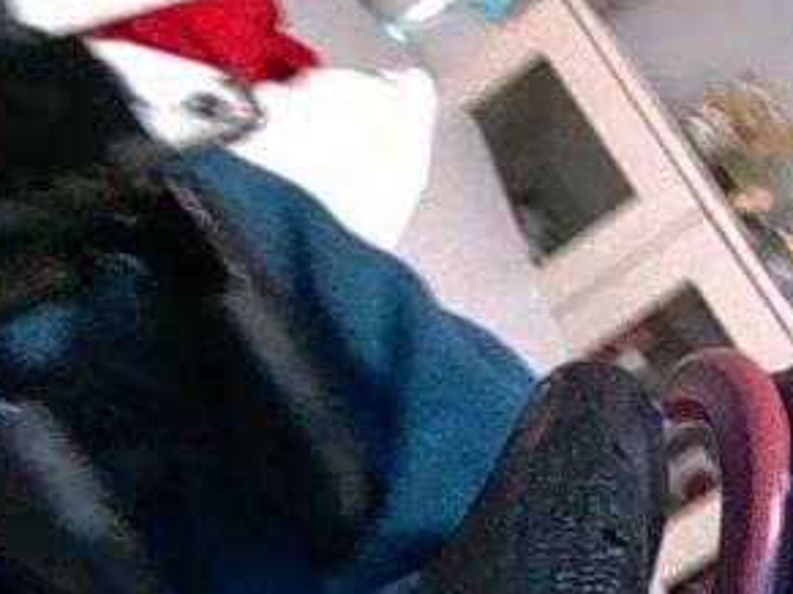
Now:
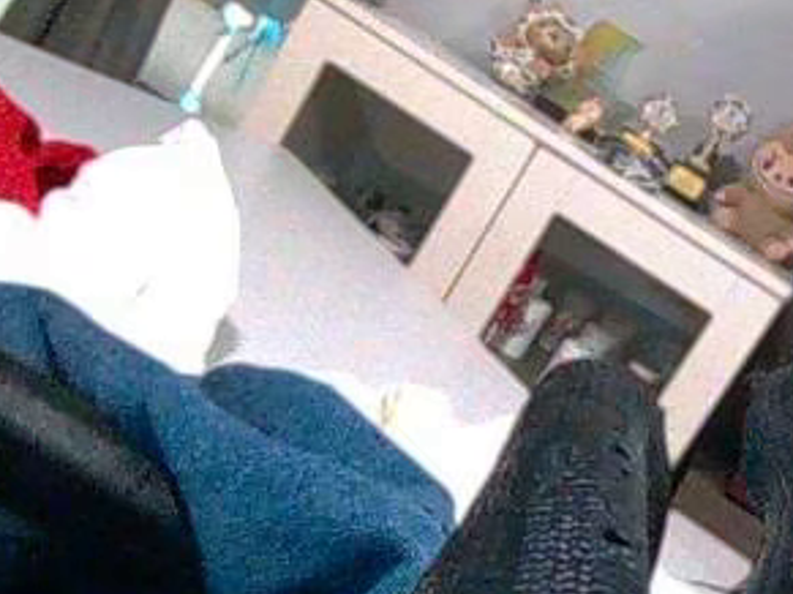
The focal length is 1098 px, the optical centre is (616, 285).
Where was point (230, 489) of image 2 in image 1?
moved
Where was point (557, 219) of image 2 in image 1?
[688, 284]
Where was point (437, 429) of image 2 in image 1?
hidden
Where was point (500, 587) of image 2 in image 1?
on the gripper
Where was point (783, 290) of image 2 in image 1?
out of view
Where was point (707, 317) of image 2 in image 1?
hidden
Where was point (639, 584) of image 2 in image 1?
on the gripper
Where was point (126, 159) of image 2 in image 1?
[349, 79]
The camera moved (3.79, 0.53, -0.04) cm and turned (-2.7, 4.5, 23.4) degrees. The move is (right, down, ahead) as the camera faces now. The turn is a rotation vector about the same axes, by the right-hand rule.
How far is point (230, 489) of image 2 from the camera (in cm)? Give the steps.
In image 1: it moved, so can't triangulate
Estimated depth ≈ 21.9 cm
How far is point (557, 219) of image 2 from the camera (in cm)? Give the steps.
In image 1: (688, 284)
Lens distortion: small
Without the rotation = (688, 284) rotated by (2.7, -4.5, -23.4) degrees = (587, 223)
Disparity in x = 587 - 557 = 30 px
Pixels from centre = 587 - 616 = -29 px
Depth = (focal length · move right - pixels from centre · move ahead) / disparity = (1098 · 3.79 - (-29) · (-0.04)) / 30 = (4161.42 - 1.16) / 30 = 4160.26 / 30 = 138.7 cm
